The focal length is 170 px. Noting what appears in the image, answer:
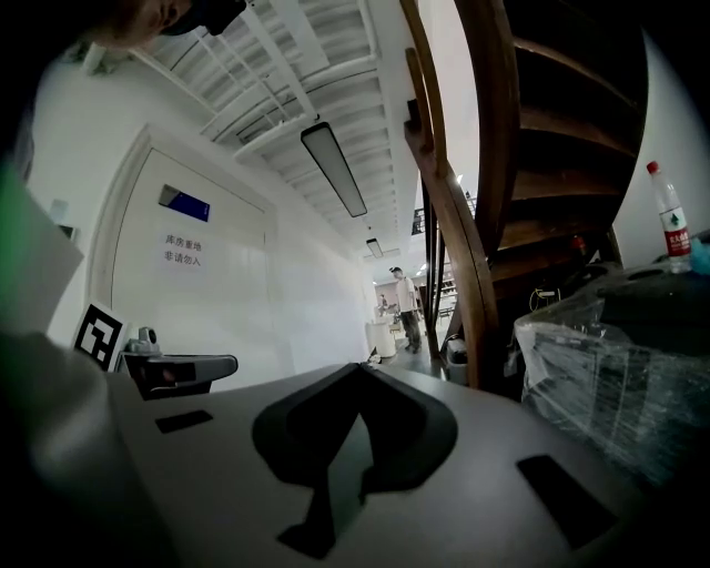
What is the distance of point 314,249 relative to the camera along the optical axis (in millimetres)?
1954

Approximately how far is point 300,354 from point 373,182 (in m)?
2.006

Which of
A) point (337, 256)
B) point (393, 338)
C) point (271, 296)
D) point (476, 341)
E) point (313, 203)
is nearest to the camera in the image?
point (476, 341)

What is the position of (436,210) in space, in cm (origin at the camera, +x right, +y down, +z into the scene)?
(45.9, -44.8, 91.5)

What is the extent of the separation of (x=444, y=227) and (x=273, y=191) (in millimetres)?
1441

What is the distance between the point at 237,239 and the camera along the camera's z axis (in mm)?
900

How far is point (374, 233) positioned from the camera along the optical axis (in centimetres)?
338.6

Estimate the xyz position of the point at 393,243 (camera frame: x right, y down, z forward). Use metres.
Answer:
(0.851, -1.058, 4.216)

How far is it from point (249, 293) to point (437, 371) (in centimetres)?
250.9

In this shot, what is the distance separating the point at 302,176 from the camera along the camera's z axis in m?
1.549

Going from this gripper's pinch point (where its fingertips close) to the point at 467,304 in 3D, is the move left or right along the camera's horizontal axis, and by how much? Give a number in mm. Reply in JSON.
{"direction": "right", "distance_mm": 537}

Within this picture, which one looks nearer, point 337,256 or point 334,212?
point 334,212

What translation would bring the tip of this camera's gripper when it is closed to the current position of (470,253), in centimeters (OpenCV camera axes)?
(56.2, -20.9, 64.2)

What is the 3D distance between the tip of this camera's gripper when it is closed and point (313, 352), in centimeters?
154.1

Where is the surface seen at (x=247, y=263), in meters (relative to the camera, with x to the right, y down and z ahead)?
(-0.719, -0.135, 0.956)

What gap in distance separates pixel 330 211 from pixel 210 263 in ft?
6.228

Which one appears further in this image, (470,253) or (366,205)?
(366,205)

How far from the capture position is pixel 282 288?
125.5 centimetres

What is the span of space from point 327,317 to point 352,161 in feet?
5.633

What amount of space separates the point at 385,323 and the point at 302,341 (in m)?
2.223

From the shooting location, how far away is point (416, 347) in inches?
134.39

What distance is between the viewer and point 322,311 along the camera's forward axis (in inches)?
71.73

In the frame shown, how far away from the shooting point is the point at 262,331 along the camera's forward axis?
38.08 inches

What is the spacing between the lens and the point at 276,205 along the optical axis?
1.341 meters

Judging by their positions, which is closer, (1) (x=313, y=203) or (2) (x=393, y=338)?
(1) (x=313, y=203)

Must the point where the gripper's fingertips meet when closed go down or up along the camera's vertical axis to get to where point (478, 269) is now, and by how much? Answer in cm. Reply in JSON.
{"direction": "up", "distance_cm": 13.0}

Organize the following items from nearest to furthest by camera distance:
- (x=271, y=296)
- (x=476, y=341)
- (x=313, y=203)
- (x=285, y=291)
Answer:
1. (x=476, y=341)
2. (x=271, y=296)
3. (x=285, y=291)
4. (x=313, y=203)
